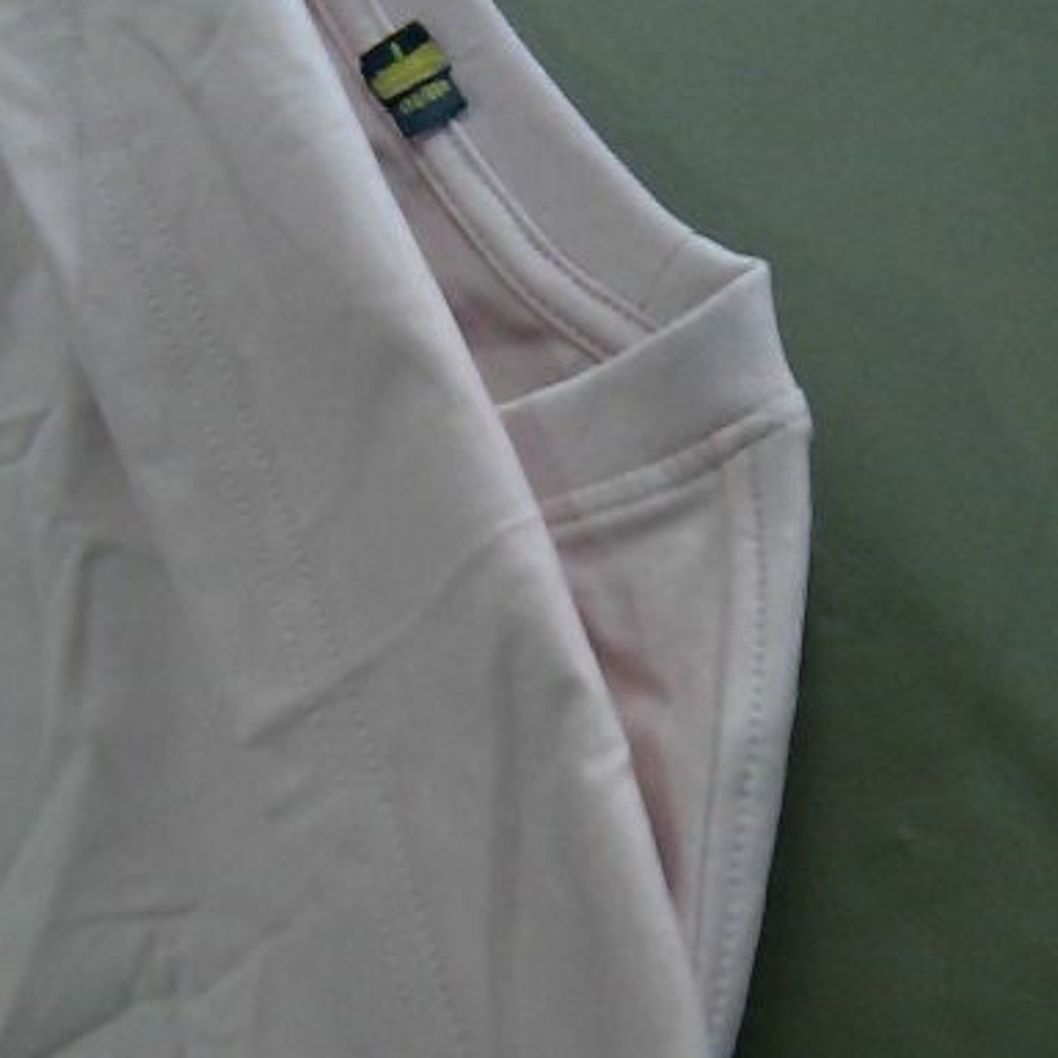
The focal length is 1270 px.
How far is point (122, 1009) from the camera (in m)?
0.196
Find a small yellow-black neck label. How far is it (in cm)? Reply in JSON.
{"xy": [409, 70], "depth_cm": 20.3}
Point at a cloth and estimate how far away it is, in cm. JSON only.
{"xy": [235, 516], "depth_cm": 19.2}
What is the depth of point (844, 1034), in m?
0.192
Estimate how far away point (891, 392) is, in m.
0.198
